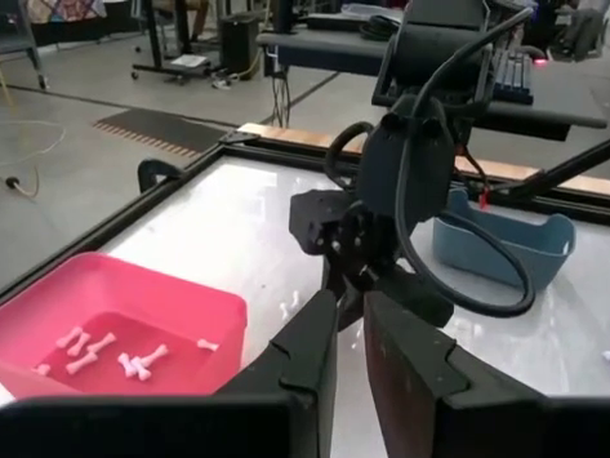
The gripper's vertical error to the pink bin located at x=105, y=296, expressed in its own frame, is 141 millimeters down.
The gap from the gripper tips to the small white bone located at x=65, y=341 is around 368 millimeters.
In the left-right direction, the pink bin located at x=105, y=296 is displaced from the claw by 218 millimeters to the left.
